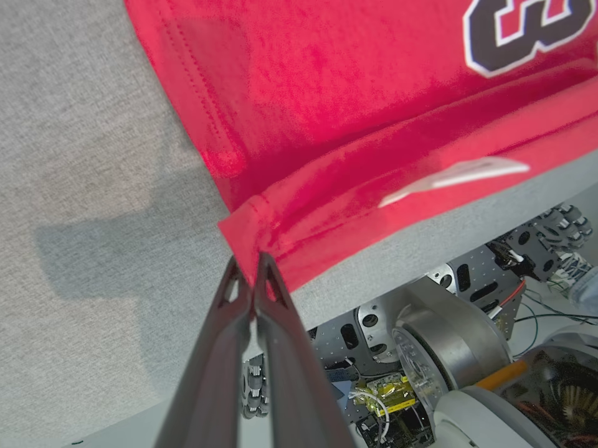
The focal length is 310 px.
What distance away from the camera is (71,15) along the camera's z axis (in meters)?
0.101

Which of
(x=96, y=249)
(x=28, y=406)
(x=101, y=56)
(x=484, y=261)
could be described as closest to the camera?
(x=101, y=56)

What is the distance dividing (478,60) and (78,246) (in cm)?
21.1

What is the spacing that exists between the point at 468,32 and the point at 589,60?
0.080 metres

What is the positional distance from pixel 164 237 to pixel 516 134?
17.7 centimetres

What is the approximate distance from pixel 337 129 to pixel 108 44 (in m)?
0.101

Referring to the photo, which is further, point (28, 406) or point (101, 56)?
point (28, 406)

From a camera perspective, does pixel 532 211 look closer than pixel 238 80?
No

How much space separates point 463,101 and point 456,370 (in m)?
0.357

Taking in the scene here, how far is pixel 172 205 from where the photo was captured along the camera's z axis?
140 millimetres

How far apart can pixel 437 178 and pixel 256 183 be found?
0.273 ft

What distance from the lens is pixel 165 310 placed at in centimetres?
16.7

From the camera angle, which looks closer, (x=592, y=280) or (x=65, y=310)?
(x=65, y=310)

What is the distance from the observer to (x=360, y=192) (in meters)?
0.143

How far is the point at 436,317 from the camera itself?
434mm

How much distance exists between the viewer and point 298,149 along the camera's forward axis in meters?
0.141

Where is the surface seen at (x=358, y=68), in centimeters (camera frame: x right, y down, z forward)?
(2.6, -6.8, 13.7)

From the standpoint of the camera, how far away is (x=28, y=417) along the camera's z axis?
0.174m

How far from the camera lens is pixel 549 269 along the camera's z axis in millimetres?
532

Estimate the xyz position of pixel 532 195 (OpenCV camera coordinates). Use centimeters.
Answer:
(16.6, -2.0, 23.7)

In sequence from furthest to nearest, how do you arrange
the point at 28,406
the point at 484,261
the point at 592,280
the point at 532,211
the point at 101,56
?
the point at 592,280, the point at 484,261, the point at 532,211, the point at 28,406, the point at 101,56

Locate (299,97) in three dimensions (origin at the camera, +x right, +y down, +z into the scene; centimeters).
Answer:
(0.0, -5.5, 13.3)

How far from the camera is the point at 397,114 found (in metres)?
0.152
